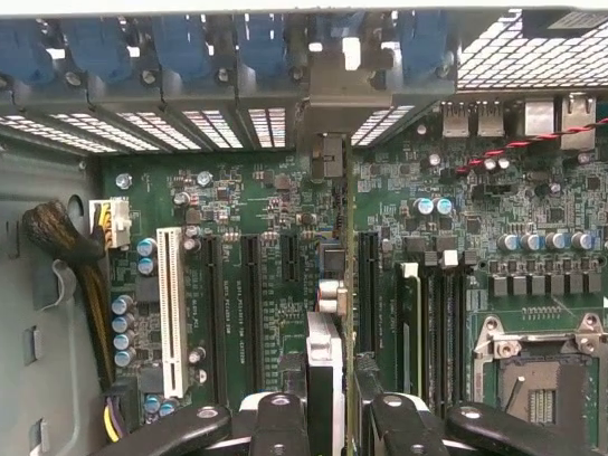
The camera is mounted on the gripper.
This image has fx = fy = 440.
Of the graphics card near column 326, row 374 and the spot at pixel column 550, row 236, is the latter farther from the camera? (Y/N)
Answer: Y
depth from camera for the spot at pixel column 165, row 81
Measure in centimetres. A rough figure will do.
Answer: 12 centimetres
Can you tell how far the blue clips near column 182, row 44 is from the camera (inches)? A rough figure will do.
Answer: 4 inches
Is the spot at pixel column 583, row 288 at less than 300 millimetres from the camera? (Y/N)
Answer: Y
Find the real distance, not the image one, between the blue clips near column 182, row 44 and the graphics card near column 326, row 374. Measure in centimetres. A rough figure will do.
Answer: 10 centimetres
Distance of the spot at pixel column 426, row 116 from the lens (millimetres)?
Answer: 223 millimetres
